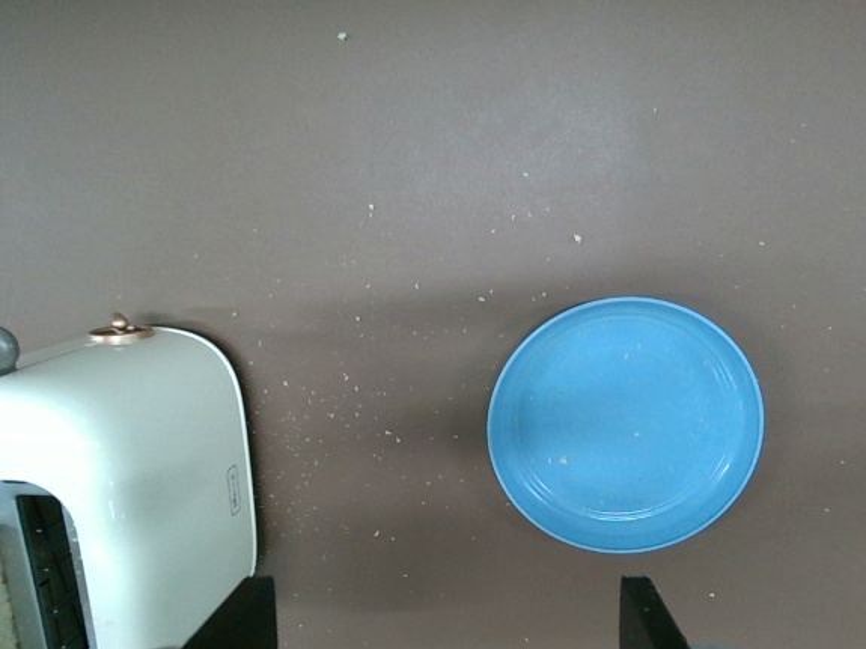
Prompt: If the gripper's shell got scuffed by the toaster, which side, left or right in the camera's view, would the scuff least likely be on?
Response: Right.

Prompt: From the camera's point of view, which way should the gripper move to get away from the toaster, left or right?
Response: Right.

